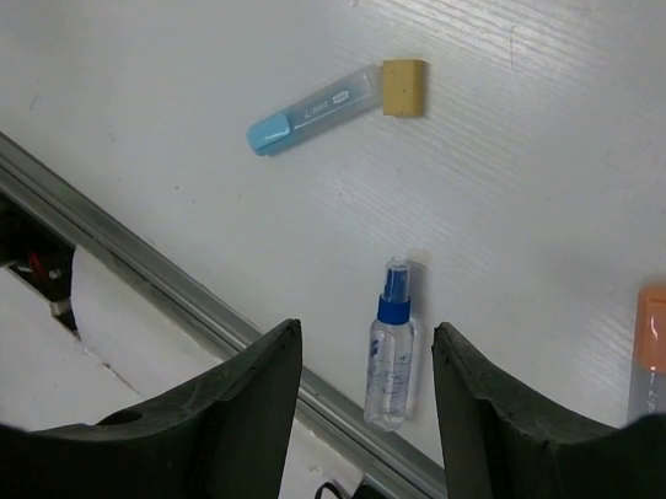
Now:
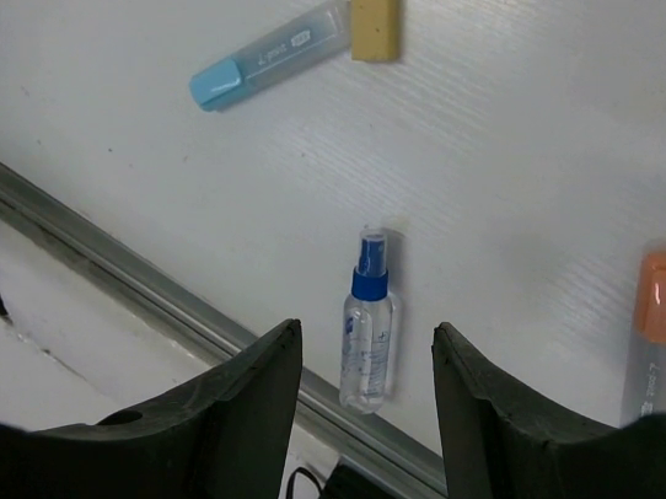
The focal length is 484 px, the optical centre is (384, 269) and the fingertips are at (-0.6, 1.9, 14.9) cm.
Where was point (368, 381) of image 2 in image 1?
[389, 400]
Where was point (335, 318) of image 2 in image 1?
[363, 341]
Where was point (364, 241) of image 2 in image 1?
[389, 270]
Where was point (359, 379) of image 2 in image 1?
[382, 398]
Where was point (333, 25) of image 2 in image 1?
[368, 86]
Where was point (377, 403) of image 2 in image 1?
[398, 422]
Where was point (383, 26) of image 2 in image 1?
[410, 87]
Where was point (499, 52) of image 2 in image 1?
[508, 109]
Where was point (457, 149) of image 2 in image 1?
[473, 191]
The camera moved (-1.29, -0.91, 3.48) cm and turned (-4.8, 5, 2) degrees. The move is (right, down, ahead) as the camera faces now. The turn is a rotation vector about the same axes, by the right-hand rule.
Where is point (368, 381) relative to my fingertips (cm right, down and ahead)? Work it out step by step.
Same point in image 1: (389, 400)
Lens distortion: small
Corrected for the turn = (389, 400) rotated by (4.8, -5, -2) degrees = (351, 358)
Disparity in y = 358 − 381 = -23 px
Pixels from centre = 358 − 269 = 89 px
Depth = (focal length × move down − pixels from centre × move ahead) / disparity = (484 × (-0.91) − 89 × 3.48) / (-23) = (-440.44 − 309.72) / (-23) = -750.16 / (-23) = 32.6 cm
Right of the camera = (x − centre x) × depth / focal length = (368 − 384) × 32.6 / 484 = -1.1 cm
Down from the camera = (y − centre y) × depth / focal length = (381 − 269) × 32.6 / 484 = 7.5 cm
From the fingertips = (right, down, depth) − fingertips = (-1.1, 7.5, 32.6) − (-0.6, 1.9, 14.9) = (-0.5, 5.6, 17.7) cm
Would the fingertips close on that exact spot? no
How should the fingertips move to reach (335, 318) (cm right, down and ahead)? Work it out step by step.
Same point in image 1: (363, 341)
Lens distortion: small
Corrected for the turn = (363, 341) rotated by (4.8, -5, -2) degrees = (323, 302)
Disparity in y = 302 − 318 = -16 px
Pixels from centre = 302 − 269 = 33 px
Depth = (focal length × move down − pixels from centre × move ahead) / disparity = (484 × (-0.91) − 33 × 3.48) / (-16) = (-440.44 − 114.84) / (-16) = -555.28 / (-16) = 34.7 cm
Right of the camera = (x − centre x) × depth / focal length = (335 − 384) × 34.7 / 484 = -3.5 cm
Down from the camera = (y − centre y) × depth / focal length = (318 − 269) × 34.7 / 484 = 3.5 cm
From the fingertips = (right, down, depth) − fingertips = (-3.5, 3.5, 34.7) − (-0.6, 1.9, 14.9) = (-2.9, 1.6, 19.8) cm
Would the fingertips close on that exact spot? no
